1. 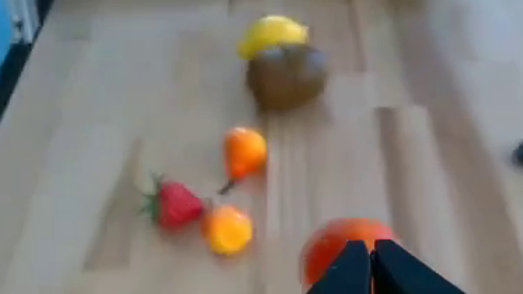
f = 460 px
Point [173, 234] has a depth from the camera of three hundred thirty-two millimetres.
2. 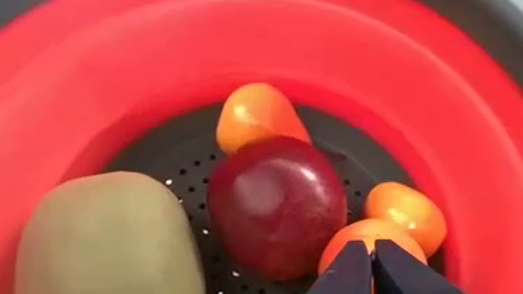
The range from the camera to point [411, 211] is one hundred forty-eight millimetres.
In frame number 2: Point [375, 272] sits eighty-seven millimetres from the camera.
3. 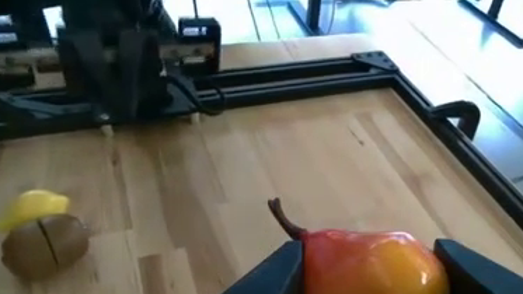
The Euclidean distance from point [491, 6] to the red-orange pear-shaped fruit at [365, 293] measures three thousand six hundred twenty-six millimetres.
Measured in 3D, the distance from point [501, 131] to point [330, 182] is one thousand nine hundred twenty-four millimetres.
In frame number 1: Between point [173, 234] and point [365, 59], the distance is two hundred twenty-eight millimetres.
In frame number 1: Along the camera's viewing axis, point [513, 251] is two hundred eighty-four millimetres out.
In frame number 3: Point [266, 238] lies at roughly four hundred seventy millimetres from the camera.
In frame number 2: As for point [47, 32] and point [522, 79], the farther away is point [47, 32].
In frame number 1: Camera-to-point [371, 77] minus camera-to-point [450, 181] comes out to seventy-five millimetres.
